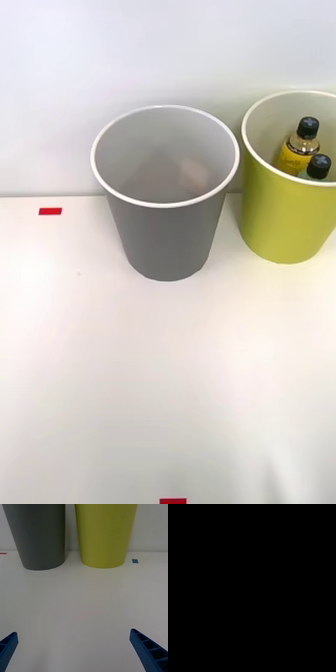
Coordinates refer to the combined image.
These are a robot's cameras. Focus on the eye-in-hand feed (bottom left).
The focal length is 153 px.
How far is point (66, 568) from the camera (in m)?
0.513
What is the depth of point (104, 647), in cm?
24.8
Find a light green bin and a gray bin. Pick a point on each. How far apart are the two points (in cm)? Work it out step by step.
Light green bin: pixel (105, 525), depth ≈ 42.1 cm
Gray bin: pixel (37, 530), depth ≈ 43.3 cm
Offset in the image plane ≈ 19.2 cm
Depth offset = 43.3 - 42.1 = 1.2 cm
Straight-line distance = √(offset in the image plane² + depth offset²) = √(19.2² + 1.2²) = 19.2 cm
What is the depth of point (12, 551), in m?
0.704
